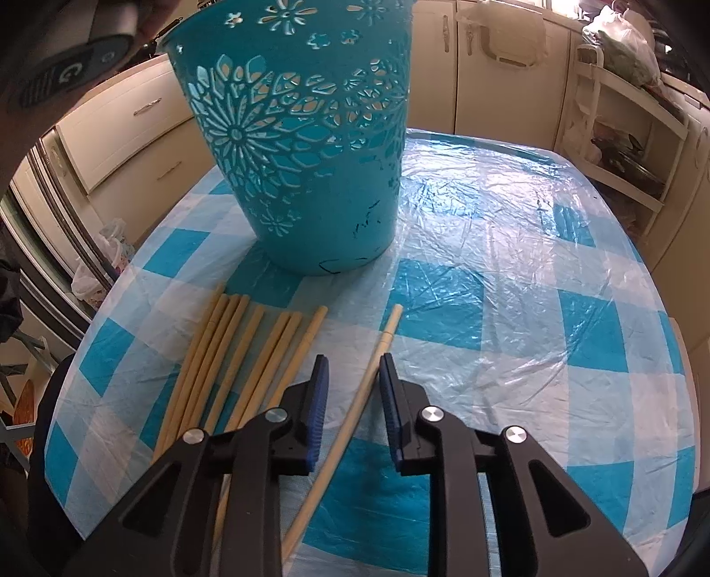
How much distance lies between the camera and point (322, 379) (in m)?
0.103

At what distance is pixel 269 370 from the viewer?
0.128m

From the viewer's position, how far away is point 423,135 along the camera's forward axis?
0.287 metres

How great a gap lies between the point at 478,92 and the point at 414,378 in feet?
3.056

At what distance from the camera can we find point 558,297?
13.9 centimetres

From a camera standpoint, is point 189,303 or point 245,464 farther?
point 189,303

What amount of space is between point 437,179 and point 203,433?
25.0 cm

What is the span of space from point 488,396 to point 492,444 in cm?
4.8

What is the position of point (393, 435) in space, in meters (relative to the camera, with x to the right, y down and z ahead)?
(0.012, 0.042, 0.075)

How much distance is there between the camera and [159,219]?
95.9 cm

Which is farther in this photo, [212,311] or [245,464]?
[212,311]

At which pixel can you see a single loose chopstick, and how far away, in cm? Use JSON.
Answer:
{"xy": [355, 409], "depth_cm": 11.6}

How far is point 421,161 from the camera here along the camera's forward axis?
249 mm

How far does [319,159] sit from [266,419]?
0.100 m

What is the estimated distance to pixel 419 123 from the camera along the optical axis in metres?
0.813

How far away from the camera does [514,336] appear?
12.9cm

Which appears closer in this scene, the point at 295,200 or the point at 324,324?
the point at 295,200

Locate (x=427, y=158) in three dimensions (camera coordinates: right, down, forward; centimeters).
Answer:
(7.6, -14.4, 25.2)
